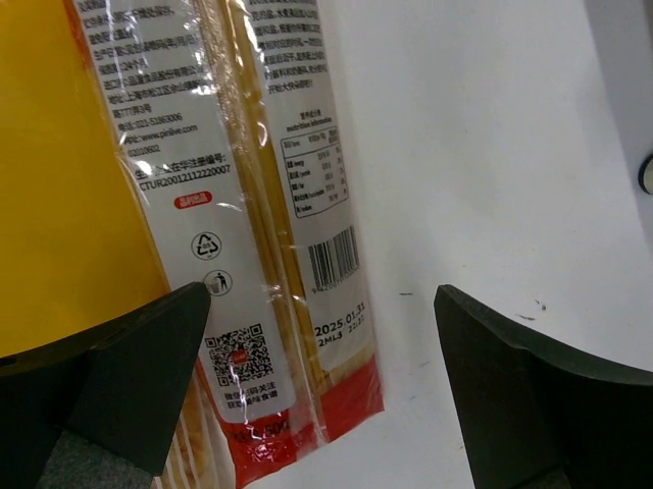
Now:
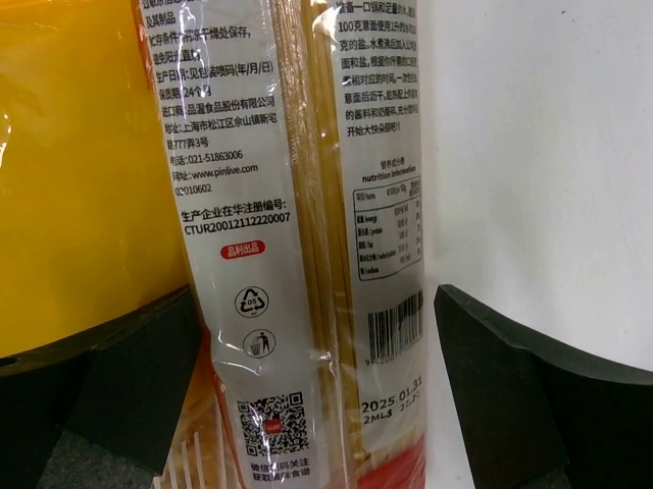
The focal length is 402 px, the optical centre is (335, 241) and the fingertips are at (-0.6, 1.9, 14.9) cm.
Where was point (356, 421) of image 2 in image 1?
[312, 344]
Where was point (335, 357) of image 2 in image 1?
[285, 288]
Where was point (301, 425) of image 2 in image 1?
[264, 352]
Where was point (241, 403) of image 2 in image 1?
[208, 340]
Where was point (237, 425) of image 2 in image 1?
[206, 359]
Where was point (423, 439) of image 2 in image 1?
[375, 359]
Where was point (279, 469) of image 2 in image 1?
[249, 394]
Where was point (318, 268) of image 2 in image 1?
[261, 211]
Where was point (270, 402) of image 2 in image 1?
[234, 335]
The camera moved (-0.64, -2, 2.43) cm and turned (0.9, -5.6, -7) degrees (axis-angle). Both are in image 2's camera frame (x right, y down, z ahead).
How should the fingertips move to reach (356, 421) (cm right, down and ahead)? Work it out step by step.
In image 1: (312, 344)
Lens distortion: small
With the camera's turn undone = (312, 344) rotated by (-0.9, 5.6, 7) degrees = (338, 349)
Parallax in y = 349 - 421 = -72 px
Pixels from centre = 349 - 241 = 108 px
Depth = (focal length * move down - pixels from centre * move ahead) / parallax = (402 * (-2) - 108 * 2.43) / (-72) = (-804 - 262.44) / (-72) = -1066.44 / (-72) = 14.8 cm
Right of the camera = (x - centre x) * depth / focal length = (356 - 335) * 14.8 / 402 = 0.8 cm
Down from the camera = (y - centre y) * depth / focal length = (421 - 241) * 14.8 / 402 = 6.6 cm
From the fingertips = (right, down, depth) - fingertips = (0.8, 6.6, 14.8) - (-0.6, 1.9, 14.9) = (1.4, 4.7, -0.1) cm
Between the fingers? no
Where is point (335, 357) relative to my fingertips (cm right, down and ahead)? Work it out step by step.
In image 1: (285, 288)
Lens distortion: small
With the camera's turn undone = (285, 288) rotated by (-0.9, 5.6, 7) degrees = (319, 290)
Parallax in y = 290 - 357 = -67 px
Pixels from centre = 290 - 241 = 49 px
Depth = (focal length * move down - pixels from centre * move ahead) / parallax = (402 * (-2) - 49 * 2.43) / (-67) = (-804 - 119.07) / (-67) = -923.07 / (-67) = 13.8 cm
Right of the camera = (x - centre x) * depth / focal length = (335 - 335) * 13.8 / 402 = 0.0 cm
Down from the camera = (y - centre y) * depth / focal length = (357 - 241) * 13.8 / 402 = 4.0 cm
From the fingertips = (right, down, depth) - fingertips = (0.0, 4.0, 13.8) - (-0.6, 1.9, 14.9) = (0.6, 2.1, -1.1) cm
Between the fingers? yes
